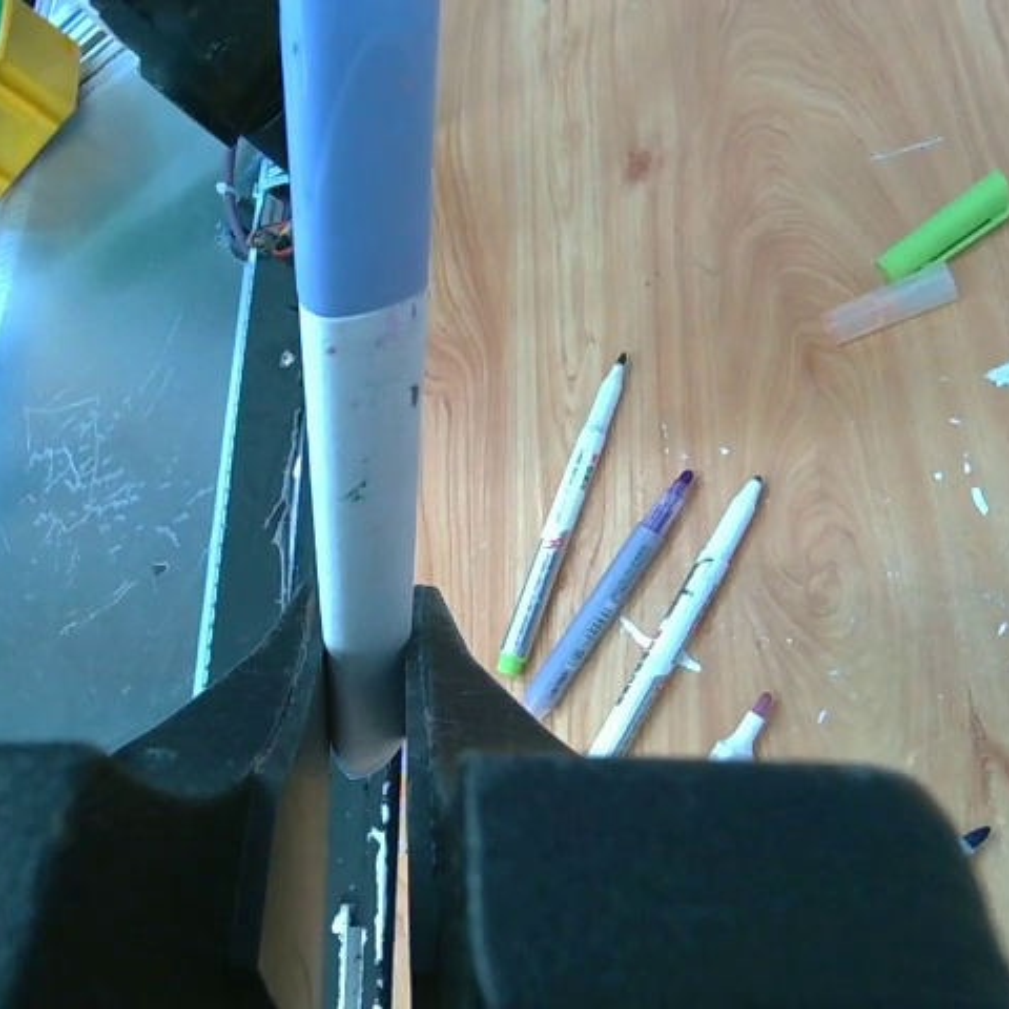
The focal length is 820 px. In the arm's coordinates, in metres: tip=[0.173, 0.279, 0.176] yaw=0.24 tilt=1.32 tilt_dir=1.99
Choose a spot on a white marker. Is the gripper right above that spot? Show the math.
White marker: at (749, 726)
Going straight down, the gripper lands at: (672, 715)
Gap right in the image ≈ 0.025 m
Gap up in the image ≈ -0.006 m
Image right, in the arm's axes = (cos(yaw), sin(yaw)) = (cos(0.24), sin(0.24)) = (0.971, 0.238)
Image up, in the arm's axes = (-sin(yaw), cos(yaw)) = (-0.238, 0.971)
Move = gap right * image right + gap up * image up = 0.025 * (0.971, 0.238) + (-0.006) * (-0.238, 0.971) = (0.026, 0.000) m
Target = tip + move = (0.173, 0.279) + (0.026, 0.000) = (0.199, 0.279) m
Length of the move = sqrt(0.026^2 + 0.000^2) = 0.026 m
Lined up (within 0.02 m)? 0.026 >= 0.02, so no
